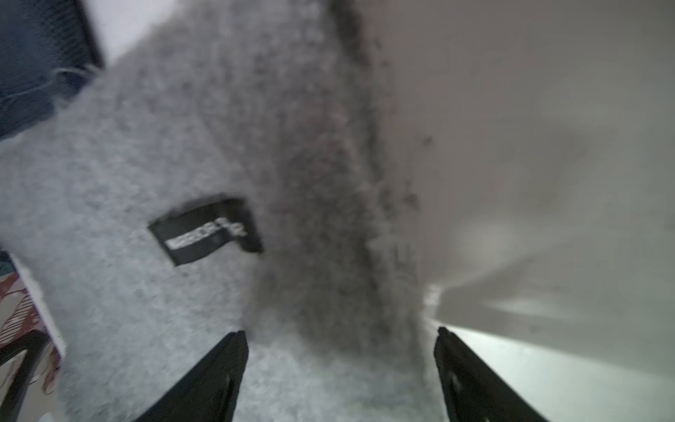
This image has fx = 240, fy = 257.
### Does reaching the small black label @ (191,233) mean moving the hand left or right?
Left

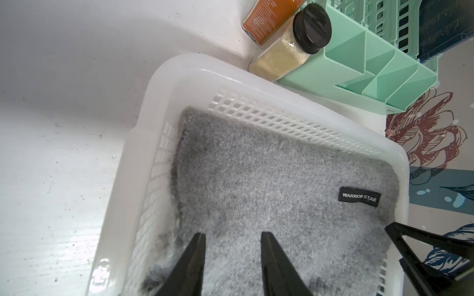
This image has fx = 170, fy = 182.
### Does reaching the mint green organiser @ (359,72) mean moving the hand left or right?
Right

